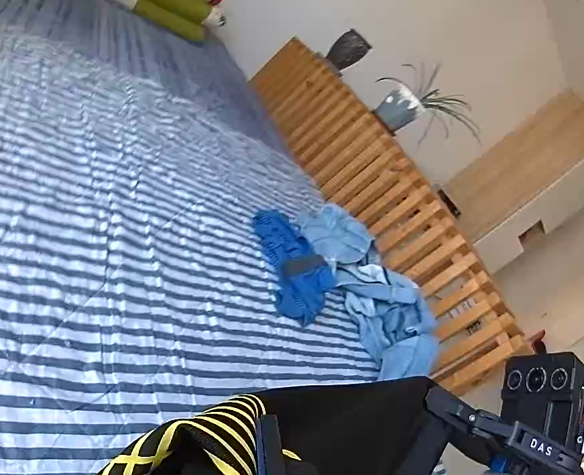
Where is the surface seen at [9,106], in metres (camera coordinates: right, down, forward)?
(-0.417, -0.225, 0.501)

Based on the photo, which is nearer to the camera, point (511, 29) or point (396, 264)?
point (396, 264)

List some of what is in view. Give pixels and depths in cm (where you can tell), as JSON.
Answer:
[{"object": "striped bed", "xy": [12, 260], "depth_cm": 36.5}, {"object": "black pants", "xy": [347, 421]}]

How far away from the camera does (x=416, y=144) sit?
284.7cm

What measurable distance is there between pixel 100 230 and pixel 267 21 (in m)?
1.838

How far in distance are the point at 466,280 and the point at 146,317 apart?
0.826 meters

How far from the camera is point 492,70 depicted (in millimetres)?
2531

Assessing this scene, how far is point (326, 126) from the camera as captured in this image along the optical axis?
1.353 m

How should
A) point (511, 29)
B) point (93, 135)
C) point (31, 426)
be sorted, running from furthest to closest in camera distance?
point (511, 29) > point (93, 135) > point (31, 426)

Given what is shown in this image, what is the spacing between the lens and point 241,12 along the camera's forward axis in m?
1.866

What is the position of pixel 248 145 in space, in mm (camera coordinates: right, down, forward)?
(-114, -252, 1103)

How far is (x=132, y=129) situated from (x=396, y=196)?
723 millimetres

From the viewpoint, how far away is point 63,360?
13.52 inches

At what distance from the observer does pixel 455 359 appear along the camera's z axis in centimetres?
96.7

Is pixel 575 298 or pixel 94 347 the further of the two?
pixel 575 298

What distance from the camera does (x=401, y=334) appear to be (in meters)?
0.871

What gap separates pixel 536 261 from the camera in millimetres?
4103

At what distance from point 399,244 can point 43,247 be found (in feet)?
2.968
